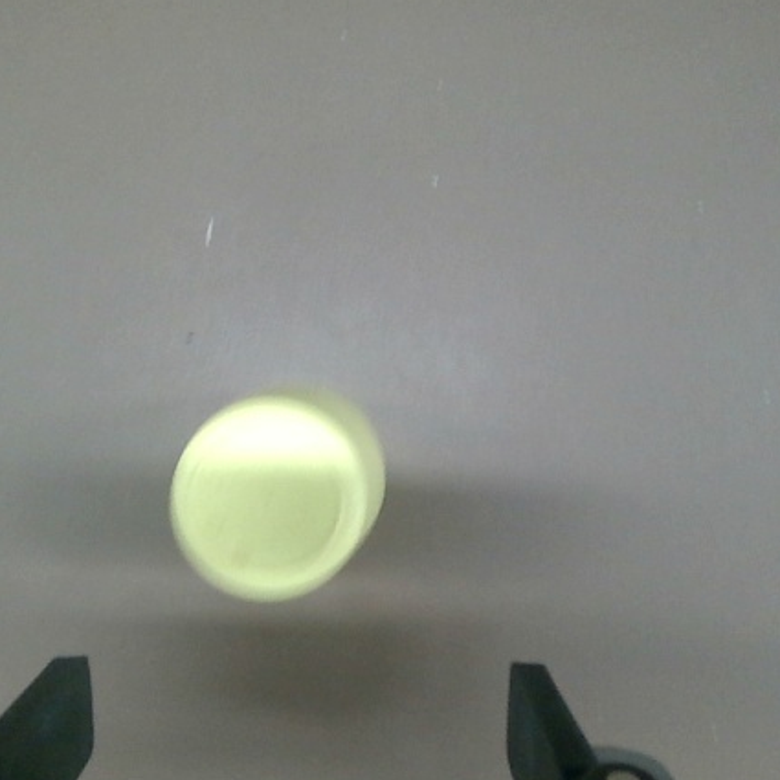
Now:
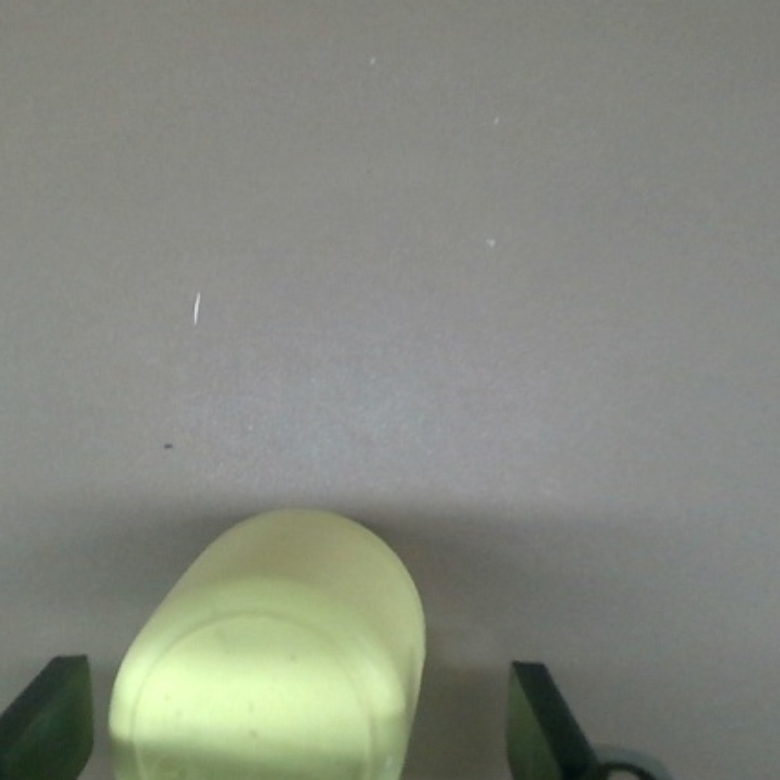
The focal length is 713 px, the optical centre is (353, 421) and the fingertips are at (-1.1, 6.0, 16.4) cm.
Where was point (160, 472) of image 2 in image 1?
[185, 359]
